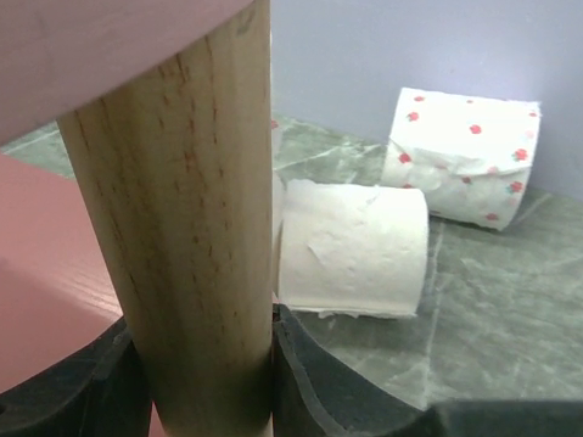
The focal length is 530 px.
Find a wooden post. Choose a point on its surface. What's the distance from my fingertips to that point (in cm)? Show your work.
Where the fingertips would meet: pixel (211, 314), depth ≈ 14.9 cm
Wooden post: pixel (188, 202), depth ≈ 7.3 cm
Ahead = object depth - fingertip depth = 7.3 - 14.9 = -7.6 cm
Right of the fingertips ≈ 0.0 cm
Down from the fingertips ≈ -2.5 cm
Total distance = sqrt(ahead^2 + right^2 + down^2) = sqrt((-7.6)^2 + 0.0^2 + (-2.5)^2) = 8.0 cm
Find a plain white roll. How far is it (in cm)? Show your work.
Pixel: (352, 248)
Edge pixels: (343, 312), (353, 184)
Size in the image = sqrt((353 - 343)^2 + (312 - 184)^2) = 128 px
Actual size ≈ 9.7 cm
Depth = focal length * actual size / size in the image = 530 * 9.7 / 128 = 40.2 cm
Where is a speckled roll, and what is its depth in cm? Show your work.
Pixel: (464, 156)
Edge pixels: (390, 139), (531, 169)
Size in the image = sqrt((531 - 390)^2 + (169 - 139)^2) = 144 px
Actual size ≈ 11.5 cm
Depth = focal length * actual size / size in the image = 530 * 11.5 / 144 = 42.3 cm
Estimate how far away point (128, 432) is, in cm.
10.7
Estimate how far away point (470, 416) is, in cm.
3.3
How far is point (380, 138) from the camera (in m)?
0.588
